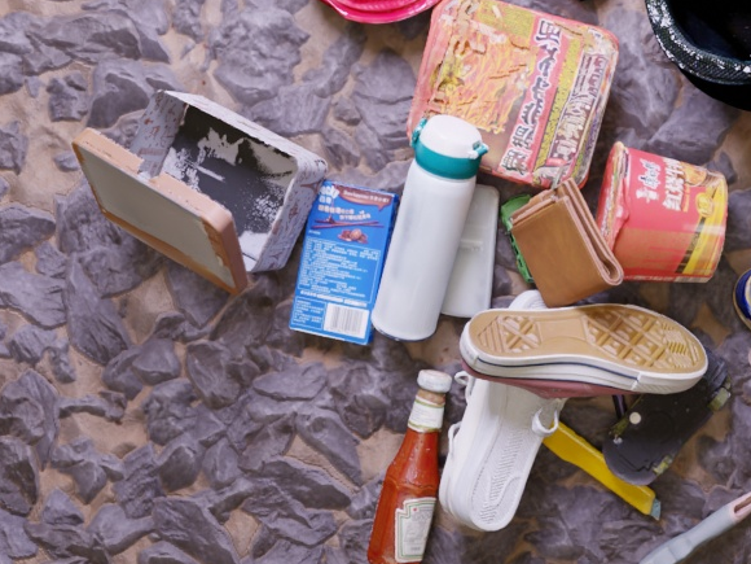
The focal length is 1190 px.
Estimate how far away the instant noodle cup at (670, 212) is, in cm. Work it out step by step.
Edges: (653, 153), (653, 281)
True span across the view ≈ 12.3 cm
Span in the image = 281 - 153 = 128 px
Distance = focal length × true span / span in the image = 1190 × 12.3 / 128 = 114.4 cm
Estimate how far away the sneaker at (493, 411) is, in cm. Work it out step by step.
Edges: (523, 291), (487, 531)
True span across the view ≈ 24.3 cm
Span in the image = √((523 - 487)² + (531 - 291)²) = 243 px
Distance = focal length × true span / span in the image = 1190 × 24.3 / 243 = 119.0 cm
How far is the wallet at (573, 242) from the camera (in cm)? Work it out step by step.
Edges: (535, 194), (590, 296)
True span across the view ≈ 10.9 cm
Span in the image = √((590 - 535)² + (296 - 194)²) = 116 px
Distance = focal length × true span / span in the image = 1190 × 10.9 / 116 = 111.8 cm
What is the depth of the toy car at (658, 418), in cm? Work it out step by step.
Edges: (718, 357), (614, 474)
True span across the view ≈ 15.7 cm
Span in the image = √((718 - 614)² + (474 - 357)²) = 157 px
Distance = focal length × true span / span in the image = 1190 × 15.7 / 157 = 119.0 cm
